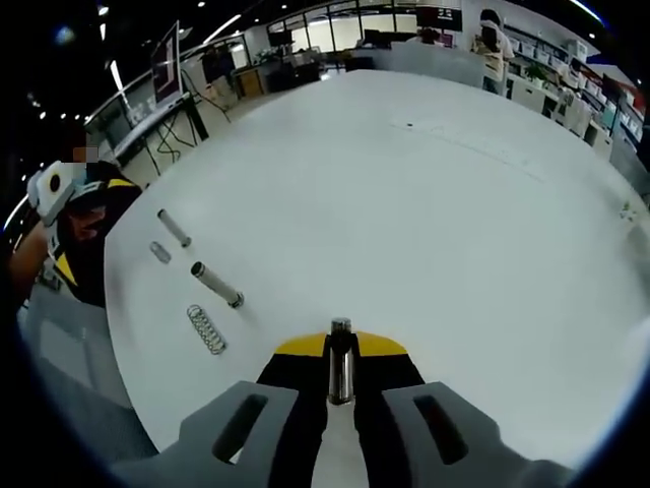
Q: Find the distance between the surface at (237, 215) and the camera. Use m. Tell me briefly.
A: Looks like 0.248 meters.
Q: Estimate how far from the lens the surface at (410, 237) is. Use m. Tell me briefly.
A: Approximately 0.189 meters.
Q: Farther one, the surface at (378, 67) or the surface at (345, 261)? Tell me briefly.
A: It's the surface at (378, 67).
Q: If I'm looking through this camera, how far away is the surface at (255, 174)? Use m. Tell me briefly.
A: Close to 0.301 meters.
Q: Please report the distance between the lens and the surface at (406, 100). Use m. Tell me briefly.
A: It's about 0.441 meters away.
